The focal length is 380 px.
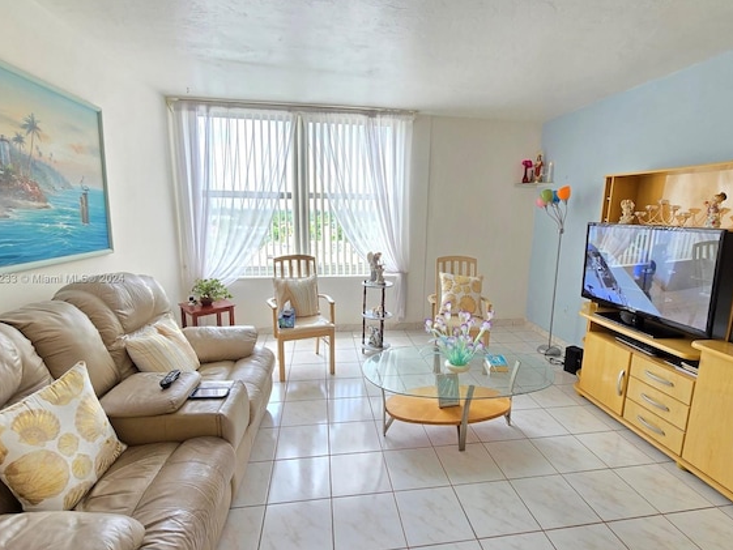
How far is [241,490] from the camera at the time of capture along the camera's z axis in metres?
1.98

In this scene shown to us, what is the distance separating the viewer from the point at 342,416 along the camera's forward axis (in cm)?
269

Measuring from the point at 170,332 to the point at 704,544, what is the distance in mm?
2928

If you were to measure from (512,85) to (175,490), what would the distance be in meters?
3.47

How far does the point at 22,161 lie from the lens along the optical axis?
1901mm

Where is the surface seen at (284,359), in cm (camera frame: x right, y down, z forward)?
(-74, 77, 340)

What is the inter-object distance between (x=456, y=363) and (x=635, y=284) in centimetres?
140

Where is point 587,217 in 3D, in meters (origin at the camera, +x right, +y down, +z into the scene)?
(2.12, -0.55, 3.56)

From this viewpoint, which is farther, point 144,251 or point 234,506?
point 144,251

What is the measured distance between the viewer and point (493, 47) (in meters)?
2.39

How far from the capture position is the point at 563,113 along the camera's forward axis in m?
3.90

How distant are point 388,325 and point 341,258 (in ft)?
3.33

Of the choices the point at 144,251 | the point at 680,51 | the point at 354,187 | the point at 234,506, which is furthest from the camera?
the point at 354,187

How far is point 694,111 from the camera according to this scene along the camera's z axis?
2.56m

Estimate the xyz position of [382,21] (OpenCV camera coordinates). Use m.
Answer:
(0.09, -1.42, 2.13)

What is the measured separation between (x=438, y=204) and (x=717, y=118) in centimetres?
244

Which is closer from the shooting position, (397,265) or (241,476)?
(241,476)

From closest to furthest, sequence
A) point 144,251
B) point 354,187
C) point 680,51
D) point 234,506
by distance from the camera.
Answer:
point 234,506 → point 680,51 → point 144,251 → point 354,187

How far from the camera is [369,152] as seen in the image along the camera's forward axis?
13.3 ft

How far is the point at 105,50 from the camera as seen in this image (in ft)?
8.67

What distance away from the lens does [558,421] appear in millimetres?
2627

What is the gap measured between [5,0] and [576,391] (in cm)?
425
